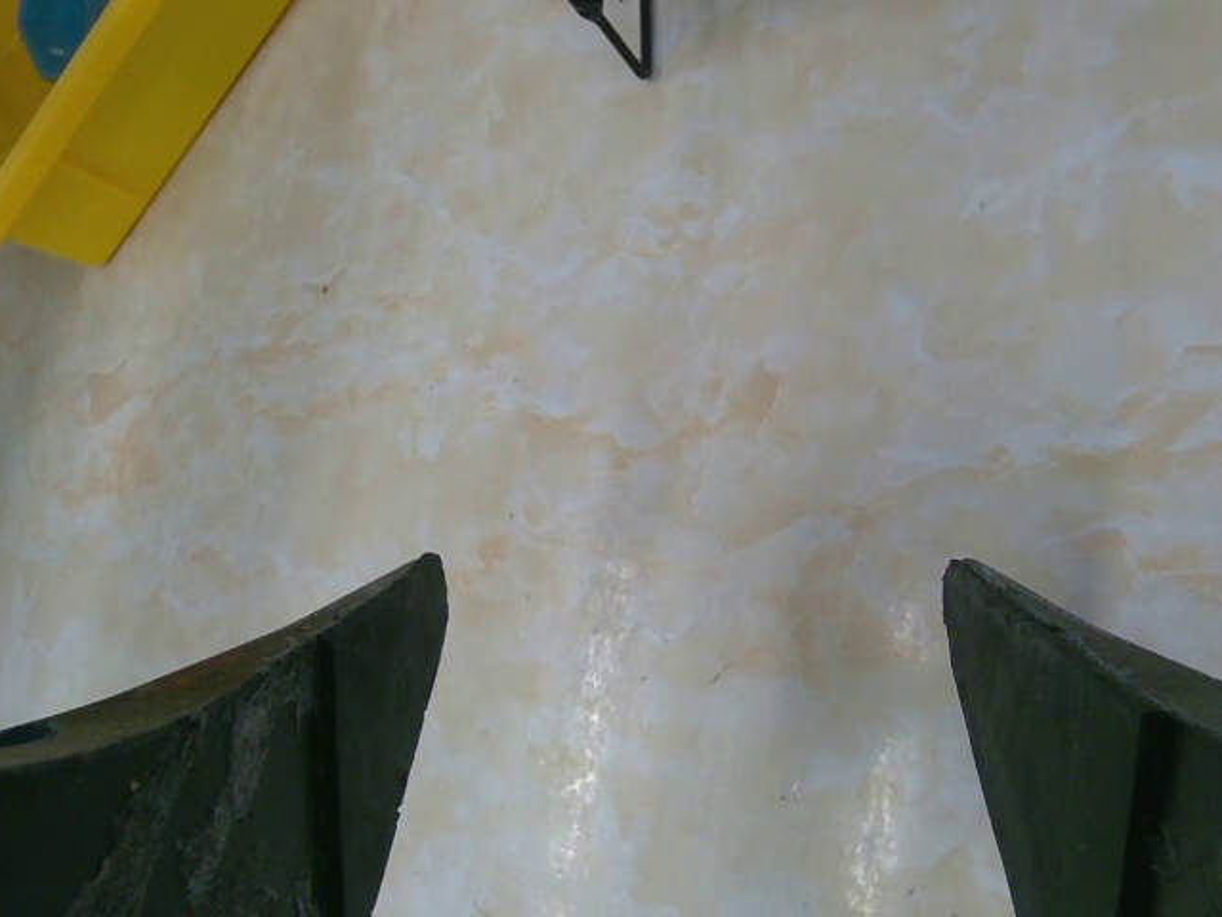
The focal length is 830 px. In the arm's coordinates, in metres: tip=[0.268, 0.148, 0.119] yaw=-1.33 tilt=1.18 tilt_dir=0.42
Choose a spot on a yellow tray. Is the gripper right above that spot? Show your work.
Yellow tray: pixel (42, 161)
Spot straight below the gripper: (844, 624)
Offset right in the picture ≈ -0.344 m
Offset up in the picture ≈ 0.213 m
Picture right, in the arm's axes = (cos(yaw), sin(yaw)) = (cos(-1.33), sin(-1.33)) = (0.238, -0.971)
Picture up, in the arm's axes = (-sin(yaw), cos(yaw)) = (0.971, 0.238)
Move = offset right × picture right + offset up × picture up = -0.344 × (0.238, -0.971) + 0.213 × (0.971, 0.238) = (0.125, 0.385) m
Goal = tip + move = (0.268, 0.148) + (0.125, 0.385) = (0.393, 0.533) m
Distance to move = √(0.125² + 0.385²) = 0.405 m
Lined up (within 0.02 m)? 0.405 ≥ 0.02, so no
